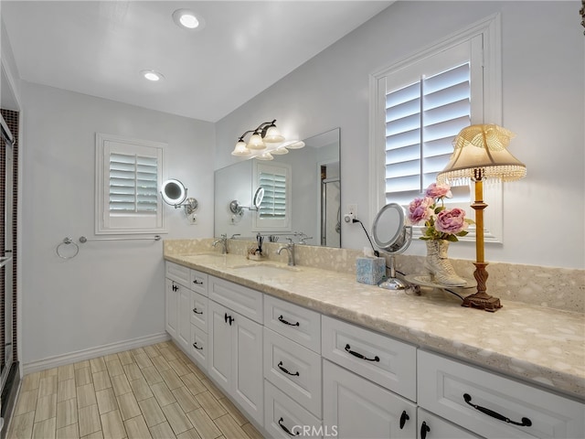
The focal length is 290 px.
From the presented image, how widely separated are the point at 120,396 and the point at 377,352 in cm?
197

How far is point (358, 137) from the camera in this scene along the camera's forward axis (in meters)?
1.75

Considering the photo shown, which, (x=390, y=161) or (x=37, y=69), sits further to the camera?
(x=37, y=69)

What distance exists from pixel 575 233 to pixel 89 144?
3301mm

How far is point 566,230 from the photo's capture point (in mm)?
1038

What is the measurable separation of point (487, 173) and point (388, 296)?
0.63m

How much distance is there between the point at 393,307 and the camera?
42.1 inches

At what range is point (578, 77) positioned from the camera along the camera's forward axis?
3.33 ft

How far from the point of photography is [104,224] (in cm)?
261

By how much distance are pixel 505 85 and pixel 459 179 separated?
1.35ft

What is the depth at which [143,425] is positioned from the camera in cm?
170

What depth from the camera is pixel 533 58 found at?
1.11 meters

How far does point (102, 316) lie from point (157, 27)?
2417 mm

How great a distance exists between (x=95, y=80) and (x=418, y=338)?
2.85 m

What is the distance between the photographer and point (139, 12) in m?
1.58

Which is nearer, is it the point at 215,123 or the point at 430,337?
the point at 430,337

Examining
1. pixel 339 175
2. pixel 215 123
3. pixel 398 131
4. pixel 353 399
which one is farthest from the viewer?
pixel 215 123

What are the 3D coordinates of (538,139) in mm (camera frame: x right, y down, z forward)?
(950, -309, 1103)

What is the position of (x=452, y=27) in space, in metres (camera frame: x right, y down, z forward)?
(0.75, -0.90, 1.34)

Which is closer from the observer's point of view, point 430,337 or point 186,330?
point 430,337

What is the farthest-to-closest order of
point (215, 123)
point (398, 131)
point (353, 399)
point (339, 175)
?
point (215, 123) → point (339, 175) → point (398, 131) → point (353, 399)

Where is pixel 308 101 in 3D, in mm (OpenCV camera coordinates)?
(118, -869, 2115)

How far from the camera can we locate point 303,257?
2.13 metres
